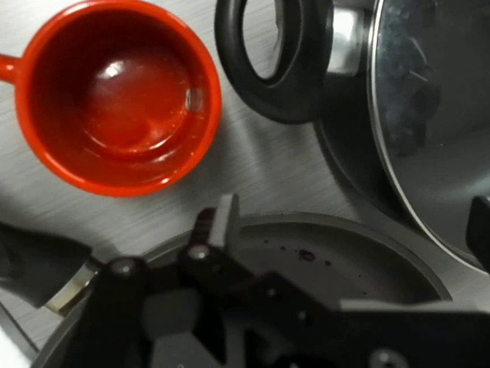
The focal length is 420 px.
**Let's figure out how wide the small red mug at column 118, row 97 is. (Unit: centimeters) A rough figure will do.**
9 centimeters.

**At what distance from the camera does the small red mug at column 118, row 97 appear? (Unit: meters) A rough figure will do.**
0.27 meters.

